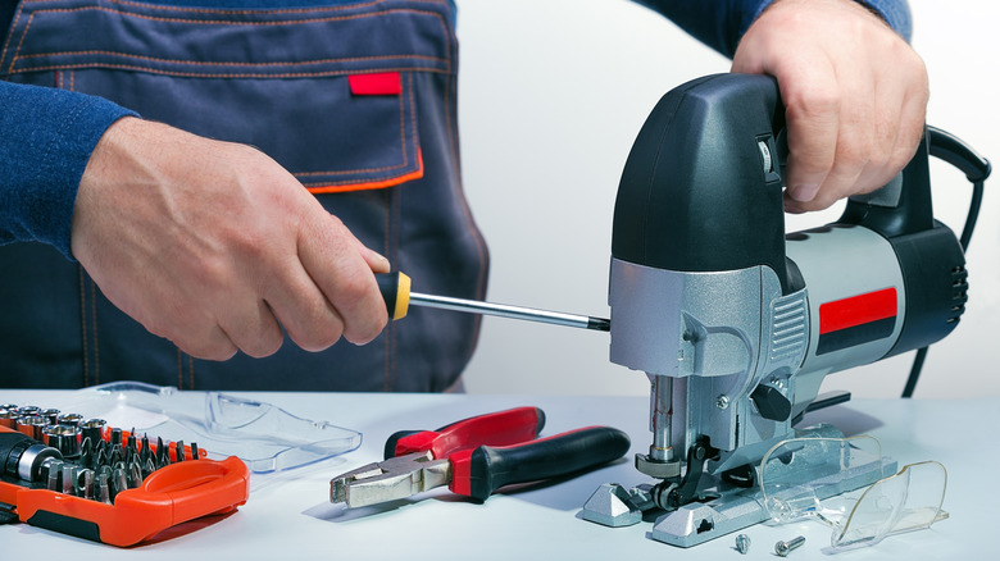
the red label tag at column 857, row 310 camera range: 0.955 meters
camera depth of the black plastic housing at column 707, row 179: 0.841 meters
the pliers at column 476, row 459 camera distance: 0.898 meters
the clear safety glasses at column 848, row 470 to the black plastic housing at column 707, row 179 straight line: 0.205 meters
